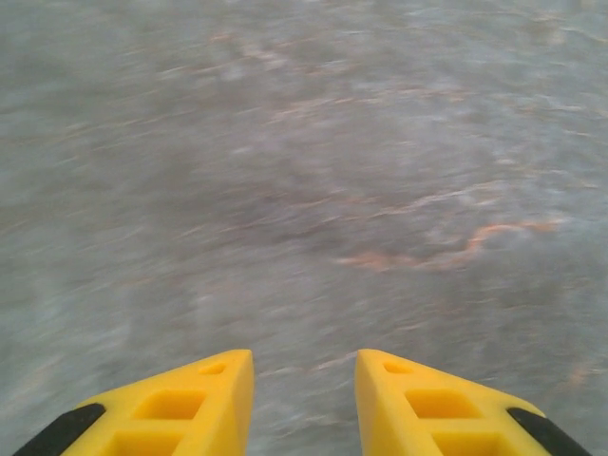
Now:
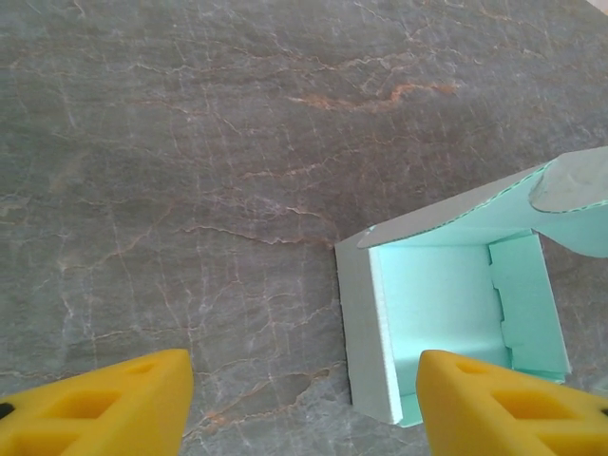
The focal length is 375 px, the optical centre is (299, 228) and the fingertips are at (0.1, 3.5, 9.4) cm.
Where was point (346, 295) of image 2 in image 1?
out of view
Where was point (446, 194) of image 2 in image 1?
[526, 380]
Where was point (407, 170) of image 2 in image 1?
[477, 349]
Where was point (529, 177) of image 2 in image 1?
out of view
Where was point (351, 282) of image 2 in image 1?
out of view
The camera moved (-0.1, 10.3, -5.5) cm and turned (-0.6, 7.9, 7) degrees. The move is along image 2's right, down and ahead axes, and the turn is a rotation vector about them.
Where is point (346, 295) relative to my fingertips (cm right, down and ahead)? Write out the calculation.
Match in image 1: out of view, so can't triangulate
Estimated depth ≈ 22.9 cm
Right of the camera = (x − centre x) × depth / focal length = (346 − 299) × 22.9 / 375 = 2.9 cm
Down from the camera = (y − centre y) × depth / focal length = (295 − 228) × 22.9 / 375 = 4.1 cm
From the fingertips = (right, down, depth) − fingertips = (2.9, 4.1, 22.9) − (0.1, 3.5, 9.4) = (2.8, 0.6, 13.5) cm
Is that point where the fingertips would close? no
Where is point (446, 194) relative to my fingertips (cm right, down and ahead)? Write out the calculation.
Match in image 1: (526, 380)
Lens distortion: small
Without the rotation = (526, 380) rotated by (0.6, -7.9, -7) degrees = (475, 341)
Shift in y = 341 − 194 = 147 px
Pixels from centre = 341 − 228 = 113 px
Depth = (focal length × move down − pixels from centre × move ahead) / shift = (375 × 10.3 − 113 × (-5.5)) / 147 = (3862.5 − (-621.5)) / 147 = 4484 / 147 = 30.5 cm
Right of the camera = (x − centre x) × depth / focal length = (446 − 299) × 30.5 / 375 = 12.0 cm
Down from the camera = (y − centre y) × depth / focal length = (194 − 228) × 30.5 / 375 = -2.8 cm
From the fingertips = (right, down, depth) − fingertips = (12.0, -2.8, 30.5) − (0.1, 3.5, 9.4) = (11.9, -6.3, 21.1) cm
Is that point where the fingertips would close? no
